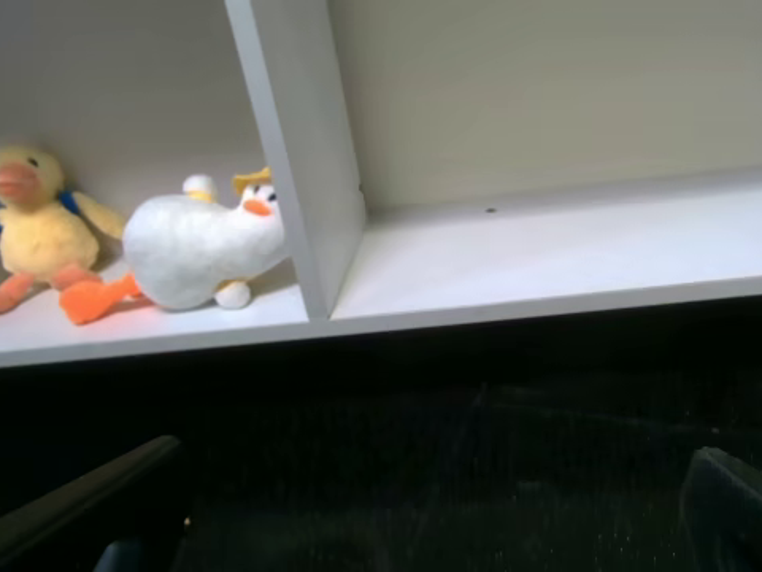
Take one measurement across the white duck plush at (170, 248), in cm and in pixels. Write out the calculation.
Real size ≈ 7.4 cm
Opposite edges: (165, 196), (177, 308)
Size in pixels = √((177 - 165)² + (308 - 196)²) = 113 px
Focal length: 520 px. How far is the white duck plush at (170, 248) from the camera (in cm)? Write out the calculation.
Distance = focal length × real size / size in pixels = 520 × 7.4 / 113 = 34.1 cm
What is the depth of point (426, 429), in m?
0.350
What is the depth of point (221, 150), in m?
0.420
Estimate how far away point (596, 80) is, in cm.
42.1
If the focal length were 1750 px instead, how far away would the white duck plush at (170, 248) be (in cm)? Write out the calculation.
Distance = focal length × real size / size in pixels = 1750 × 7.4 / 113 = 114.6 cm
